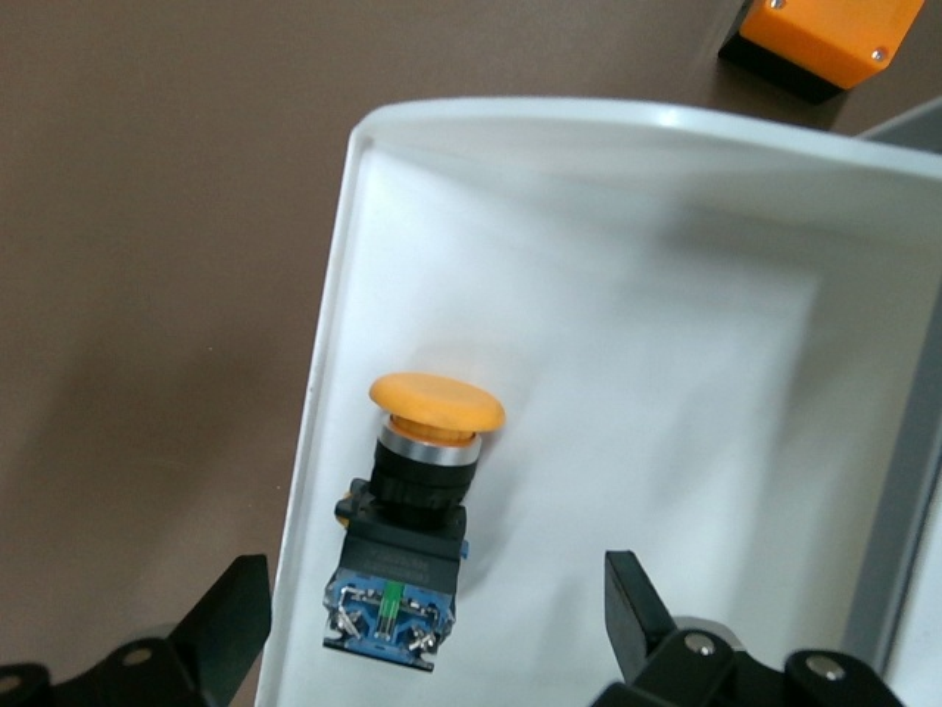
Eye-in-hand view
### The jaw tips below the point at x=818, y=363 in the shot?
Yes

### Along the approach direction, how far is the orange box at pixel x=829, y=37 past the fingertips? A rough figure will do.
Roughly 17 centimeters

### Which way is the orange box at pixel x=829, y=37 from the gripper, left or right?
Right

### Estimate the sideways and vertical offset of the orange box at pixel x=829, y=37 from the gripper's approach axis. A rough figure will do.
Right: 21 centimeters / up: 21 centimeters

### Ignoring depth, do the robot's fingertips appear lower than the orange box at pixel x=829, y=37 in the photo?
Yes

